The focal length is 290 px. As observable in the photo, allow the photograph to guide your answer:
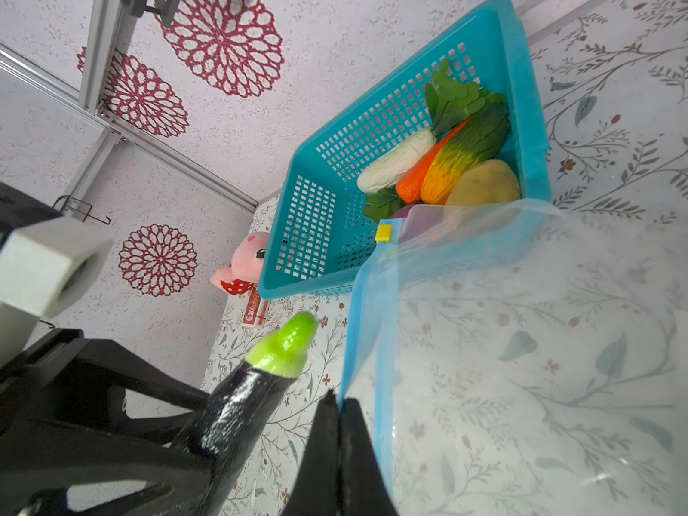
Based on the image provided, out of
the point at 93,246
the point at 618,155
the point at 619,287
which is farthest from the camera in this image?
the point at 618,155

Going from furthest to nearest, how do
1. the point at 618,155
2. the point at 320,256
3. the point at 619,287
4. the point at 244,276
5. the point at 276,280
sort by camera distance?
1. the point at 244,276
2. the point at 320,256
3. the point at 276,280
4. the point at 618,155
5. the point at 619,287

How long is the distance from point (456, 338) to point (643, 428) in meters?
0.134

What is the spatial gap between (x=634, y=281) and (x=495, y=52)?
242 mm

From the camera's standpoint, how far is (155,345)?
680 mm

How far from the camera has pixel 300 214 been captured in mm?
476

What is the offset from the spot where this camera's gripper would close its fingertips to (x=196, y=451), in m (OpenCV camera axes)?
(-0.069, 0.039, 0.044)

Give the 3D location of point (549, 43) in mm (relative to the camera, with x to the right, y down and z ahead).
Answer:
(247, -241, 343)

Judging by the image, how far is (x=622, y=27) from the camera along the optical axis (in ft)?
0.952

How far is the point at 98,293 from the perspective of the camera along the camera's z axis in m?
0.617

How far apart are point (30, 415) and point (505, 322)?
0.318 metres

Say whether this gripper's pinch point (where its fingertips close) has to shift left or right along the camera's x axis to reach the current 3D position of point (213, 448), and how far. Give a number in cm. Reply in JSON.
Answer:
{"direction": "left", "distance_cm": 6.0}

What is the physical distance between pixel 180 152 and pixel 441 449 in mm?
820

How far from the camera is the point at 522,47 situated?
0.770 feet

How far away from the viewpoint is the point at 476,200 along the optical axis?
271 millimetres

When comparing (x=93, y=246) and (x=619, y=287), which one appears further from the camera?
(x=619, y=287)

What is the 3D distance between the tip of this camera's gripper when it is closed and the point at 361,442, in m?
0.023

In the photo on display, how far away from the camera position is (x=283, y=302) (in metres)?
0.547

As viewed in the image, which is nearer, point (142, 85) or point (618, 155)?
point (618, 155)

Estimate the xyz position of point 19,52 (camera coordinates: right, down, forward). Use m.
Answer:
(-0.635, -0.378, 0.547)

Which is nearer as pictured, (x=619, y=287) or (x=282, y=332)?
(x=282, y=332)

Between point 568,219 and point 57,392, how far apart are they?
37.1 cm

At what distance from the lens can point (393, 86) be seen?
0.364 meters

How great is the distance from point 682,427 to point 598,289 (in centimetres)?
8.9

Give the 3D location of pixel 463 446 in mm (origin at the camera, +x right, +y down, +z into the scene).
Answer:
(104, 154, 257)

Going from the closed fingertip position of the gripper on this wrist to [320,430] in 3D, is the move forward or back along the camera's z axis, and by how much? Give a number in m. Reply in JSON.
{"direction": "back", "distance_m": 0.018}

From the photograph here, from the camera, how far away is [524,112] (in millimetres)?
215
